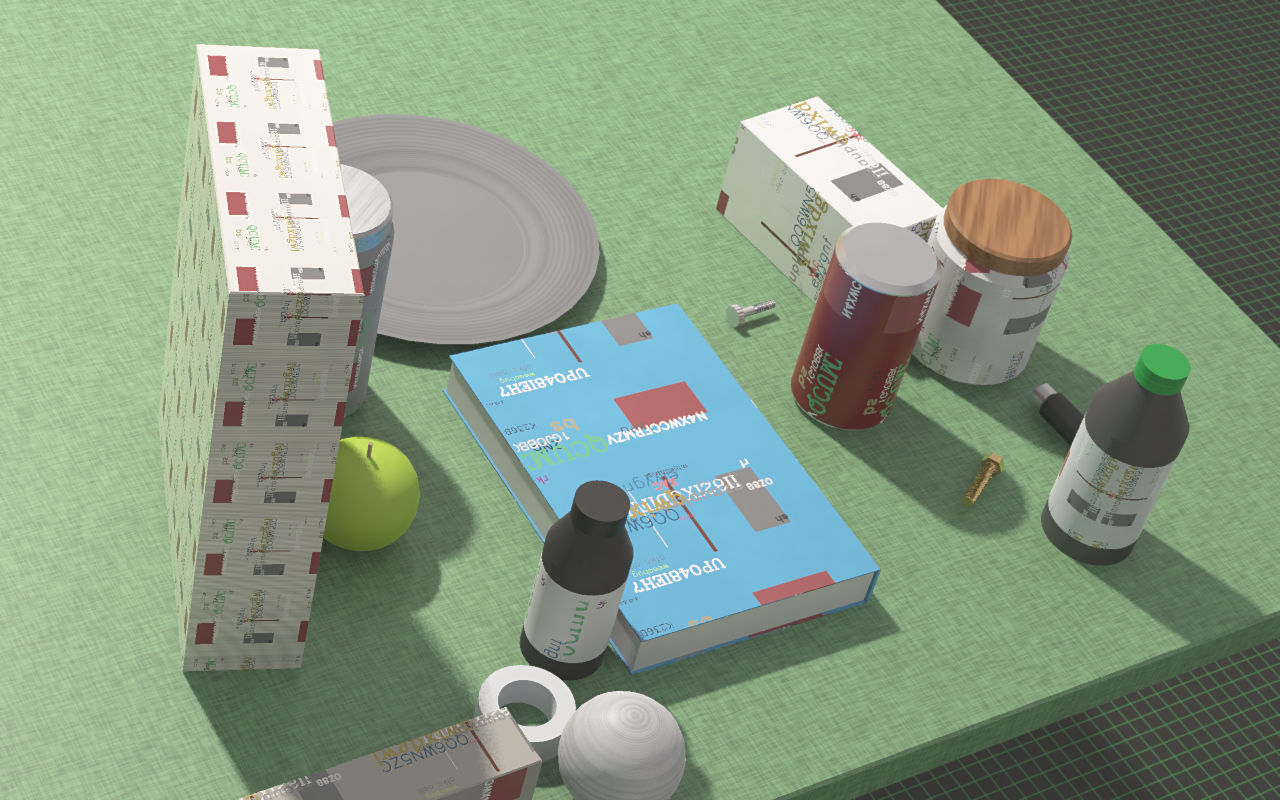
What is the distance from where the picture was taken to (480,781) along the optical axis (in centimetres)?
128.5

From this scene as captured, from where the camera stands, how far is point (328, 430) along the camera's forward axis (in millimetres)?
1247

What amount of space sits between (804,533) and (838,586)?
0.038 m

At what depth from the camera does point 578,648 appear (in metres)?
1.385

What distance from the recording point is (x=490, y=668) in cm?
139.8

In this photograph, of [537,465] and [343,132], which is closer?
[537,465]

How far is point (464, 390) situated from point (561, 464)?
3.37 inches

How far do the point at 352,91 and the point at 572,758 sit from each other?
61.2 cm

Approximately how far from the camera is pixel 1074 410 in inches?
63.98

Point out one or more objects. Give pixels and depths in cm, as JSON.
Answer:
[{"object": "bottle", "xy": [579, 584], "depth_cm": 135.0}]

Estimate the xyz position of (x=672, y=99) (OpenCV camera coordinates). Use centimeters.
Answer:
(2.3, -21.4, 181.4)

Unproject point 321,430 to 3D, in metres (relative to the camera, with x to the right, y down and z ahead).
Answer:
(-0.156, 0.015, 1.246)

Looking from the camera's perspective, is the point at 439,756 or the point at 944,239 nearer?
the point at 439,756

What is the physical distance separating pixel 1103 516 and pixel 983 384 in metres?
0.154

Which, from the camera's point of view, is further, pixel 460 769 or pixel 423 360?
pixel 423 360

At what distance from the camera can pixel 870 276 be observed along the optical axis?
151.6 cm

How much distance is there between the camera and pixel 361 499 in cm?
140.0

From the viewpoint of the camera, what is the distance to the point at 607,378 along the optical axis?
1543 mm
